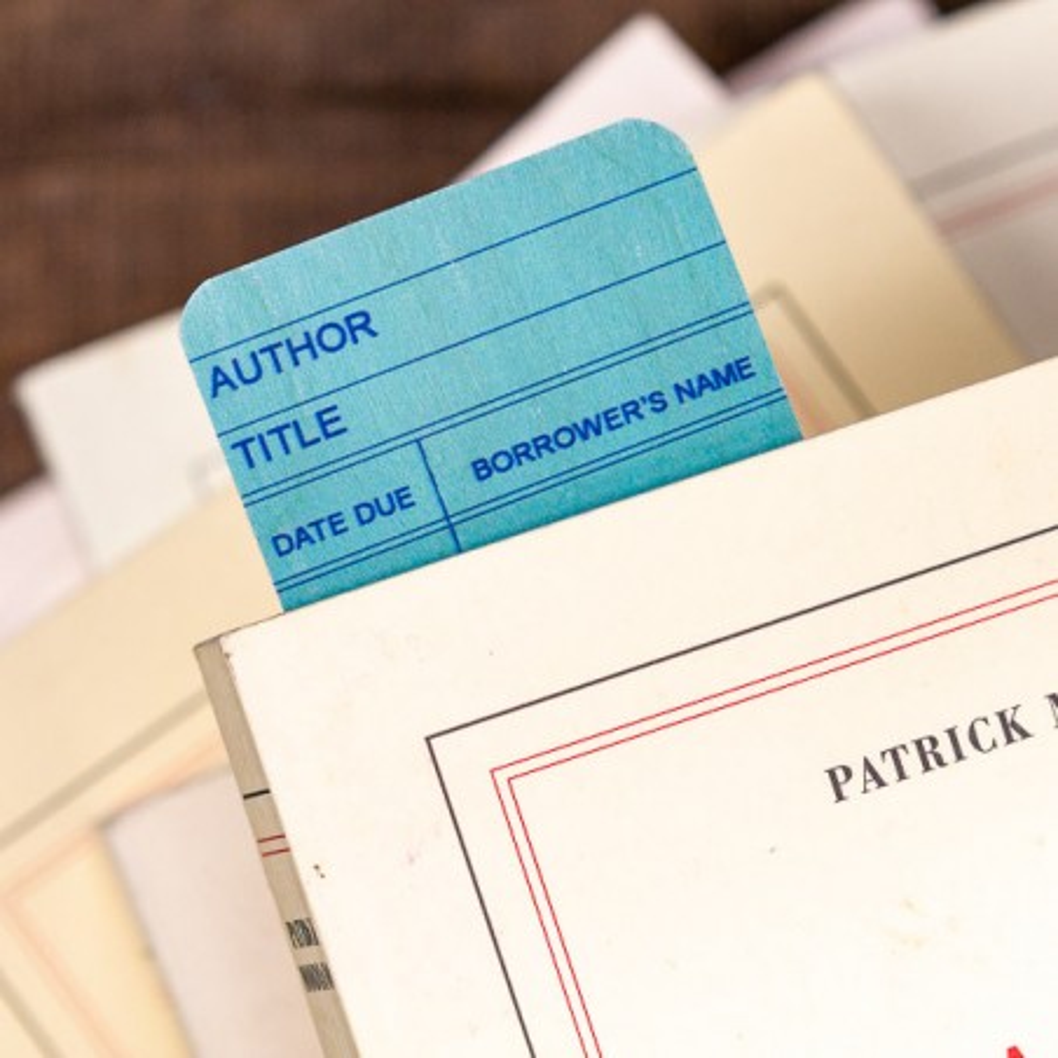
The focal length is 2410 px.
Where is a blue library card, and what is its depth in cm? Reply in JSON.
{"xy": [483, 361], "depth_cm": 34.1}
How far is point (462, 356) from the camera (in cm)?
34.0
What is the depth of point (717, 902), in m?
0.337
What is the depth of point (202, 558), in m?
0.435
